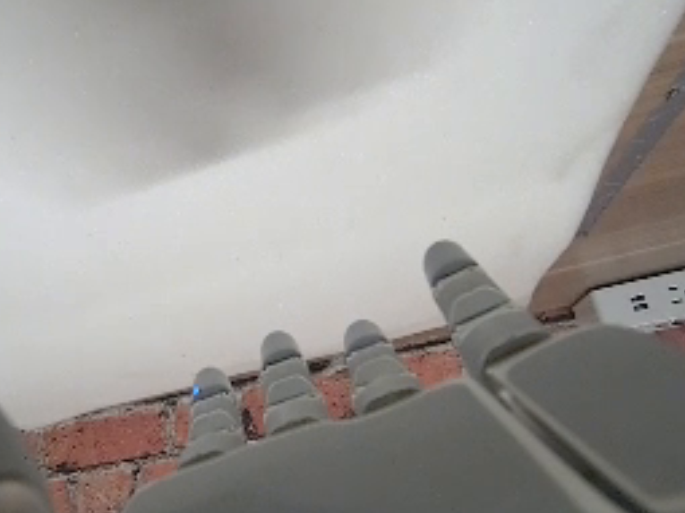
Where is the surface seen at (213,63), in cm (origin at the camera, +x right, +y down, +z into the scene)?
(-4.7, -6.4, 21.1)

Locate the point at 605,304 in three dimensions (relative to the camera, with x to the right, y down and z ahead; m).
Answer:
(0.265, 0.049, 0.716)

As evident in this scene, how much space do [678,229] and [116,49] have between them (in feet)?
1.734

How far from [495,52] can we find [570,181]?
0.157 meters

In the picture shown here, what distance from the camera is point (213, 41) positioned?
20.2 centimetres

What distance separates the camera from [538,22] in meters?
0.245

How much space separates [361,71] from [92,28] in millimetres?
102

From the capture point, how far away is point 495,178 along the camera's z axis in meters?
0.356

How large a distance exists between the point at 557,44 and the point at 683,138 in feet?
0.603

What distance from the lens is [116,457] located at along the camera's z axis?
2.517 feet

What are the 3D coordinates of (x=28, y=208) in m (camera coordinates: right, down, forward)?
(-0.147, -0.021, 0.256)

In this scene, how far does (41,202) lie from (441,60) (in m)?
0.180

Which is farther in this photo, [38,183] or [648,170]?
[648,170]

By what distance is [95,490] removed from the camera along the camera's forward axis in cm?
75.5

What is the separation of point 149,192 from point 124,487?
0.633 meters

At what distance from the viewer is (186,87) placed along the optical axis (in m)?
0.217

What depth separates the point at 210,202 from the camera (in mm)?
268

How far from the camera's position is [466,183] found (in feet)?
1.154

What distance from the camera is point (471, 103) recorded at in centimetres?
28.1
